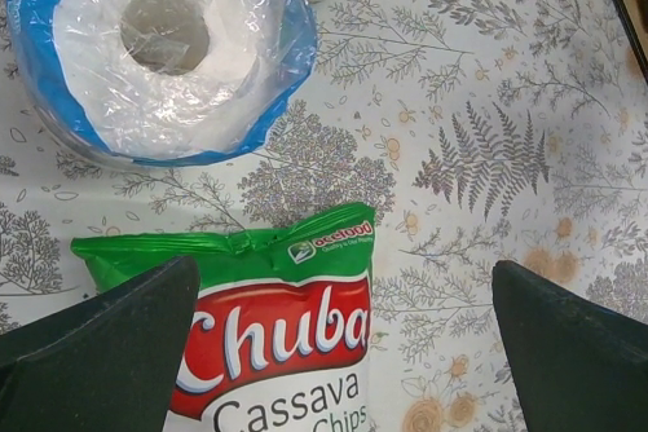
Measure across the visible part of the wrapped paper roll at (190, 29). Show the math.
True size ≈ 10.6 cm
Edge pixels: (12, 29), (313, 29)
Apparent size = 313 − 12 = 301 px
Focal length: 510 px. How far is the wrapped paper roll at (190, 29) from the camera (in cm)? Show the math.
Depth = focal length × true size / apparent size = 510 × 10.6 / 301 = 18.0 cm
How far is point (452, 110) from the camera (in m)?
0.412
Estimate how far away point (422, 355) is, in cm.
40.4
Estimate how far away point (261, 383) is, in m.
0.250
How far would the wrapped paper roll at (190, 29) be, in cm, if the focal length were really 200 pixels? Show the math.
Depth = focal length × true size / apparent size = 200 × 10.6 / 301 = 7.0 cm
